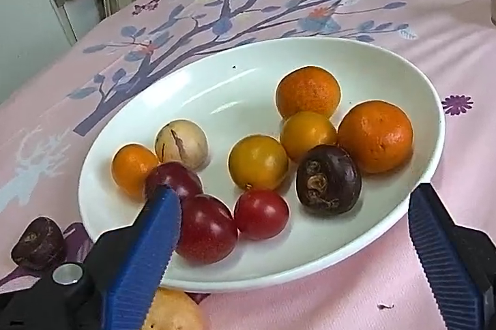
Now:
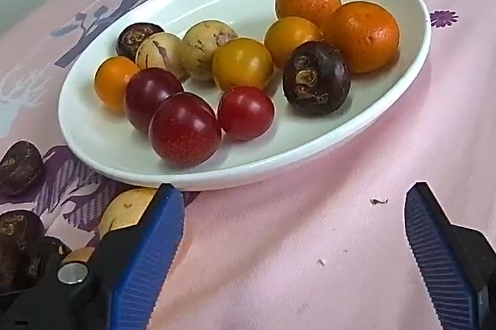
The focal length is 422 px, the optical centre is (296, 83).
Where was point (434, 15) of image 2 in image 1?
[449, 101]
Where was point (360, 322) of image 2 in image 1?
out of view
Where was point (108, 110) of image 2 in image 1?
[125, 194]
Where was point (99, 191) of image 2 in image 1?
hidden
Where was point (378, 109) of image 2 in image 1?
[388, 224]
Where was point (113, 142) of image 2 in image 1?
hidden
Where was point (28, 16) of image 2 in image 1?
[47, 71]
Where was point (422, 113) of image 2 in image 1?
hidden
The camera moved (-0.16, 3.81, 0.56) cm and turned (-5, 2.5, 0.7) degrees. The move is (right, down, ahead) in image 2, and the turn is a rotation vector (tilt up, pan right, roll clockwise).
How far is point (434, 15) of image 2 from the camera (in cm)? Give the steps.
In image 1: (449, 101)
Lens distortion: too large to triangulate
Depth ≈ 31.6 cm
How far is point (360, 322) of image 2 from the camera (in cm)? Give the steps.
In image 1: out of view, so can't triangulate
Depth ≈ 14.4 cm
